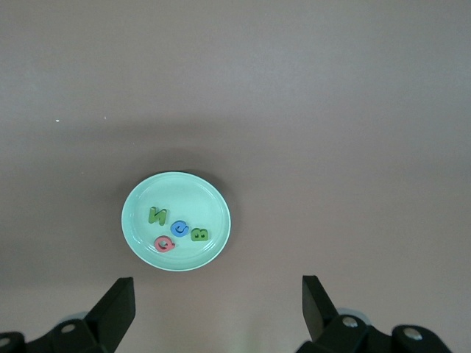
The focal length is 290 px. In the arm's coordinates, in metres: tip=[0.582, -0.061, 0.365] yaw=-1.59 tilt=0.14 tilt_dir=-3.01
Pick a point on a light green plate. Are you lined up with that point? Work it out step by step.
Light green plate: pixel (175, 221)
Where the gripper would land: (224, 159)
Offset right in the image ≈ -0.096 m
Offset up in the image ≈ -0.118 m
Image right, in the arm's axes = (cos(yaw), sin(yaw)) = (cos(-1.59), sin(-1.59)) = (-0.019, -1.000)
Image up, in the arm's axes = (-sin(yaw), cos(yaw)) = (1.000, -0.019)
Move = offset right × image right + offset up × image up = -0.096 × (-0.019, -1.000) + (-0.118) × (1.000, -0.019) = (-0.116, 0.098) m
Target = tip + move = (0.582, -0.061) + (-0.116, 0.098) = (0.466, 0.037) m
Distance to move = √((-0.116)² + 0.098²) = 0.152 m
Lined up (within 0.02 m)? 0.152 ≥ 0.02, so no
